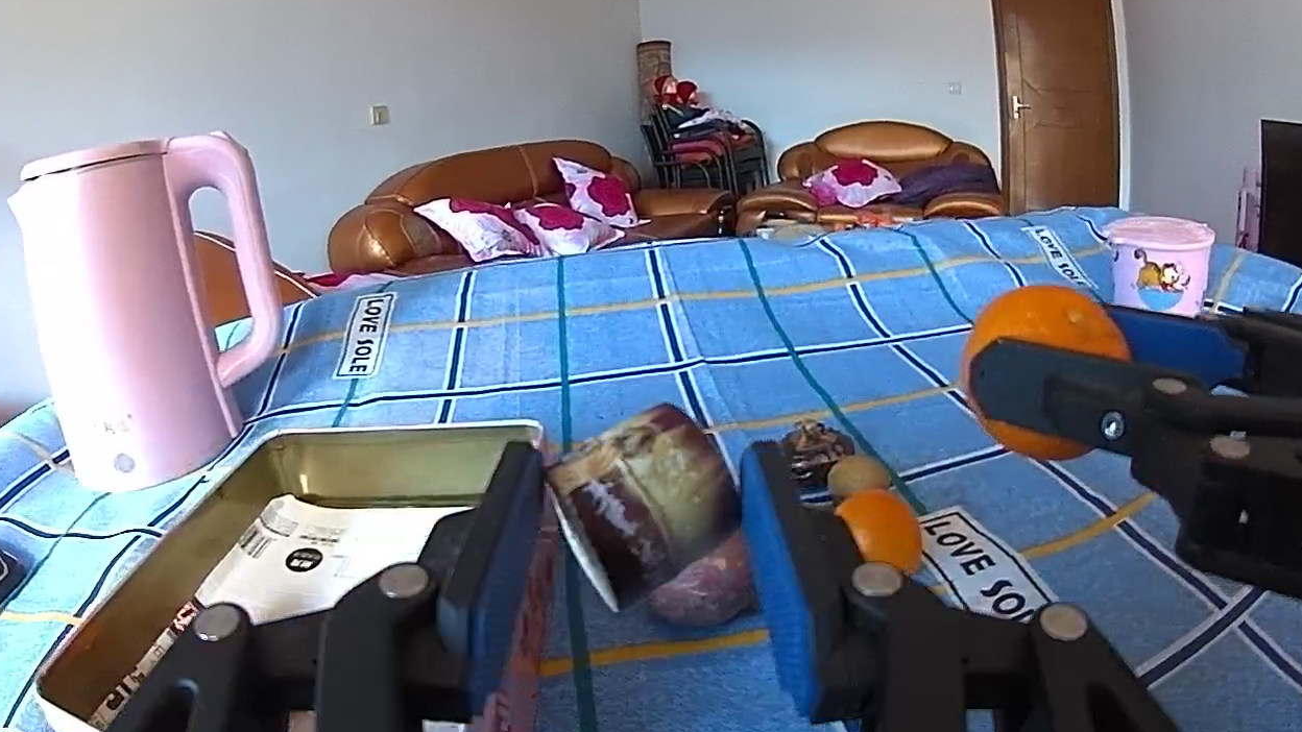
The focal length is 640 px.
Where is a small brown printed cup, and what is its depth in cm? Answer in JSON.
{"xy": [653, 503], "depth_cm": 10.8}
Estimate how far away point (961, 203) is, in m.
3.086
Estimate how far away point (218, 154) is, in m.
0.337
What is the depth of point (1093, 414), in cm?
10.0
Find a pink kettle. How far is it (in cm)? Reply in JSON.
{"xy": [126, 315], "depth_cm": 29.5}
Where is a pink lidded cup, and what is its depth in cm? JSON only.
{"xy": [1159, 268], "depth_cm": 36.4}
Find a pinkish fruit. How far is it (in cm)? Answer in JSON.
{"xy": [705, 591], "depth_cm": 18.6}
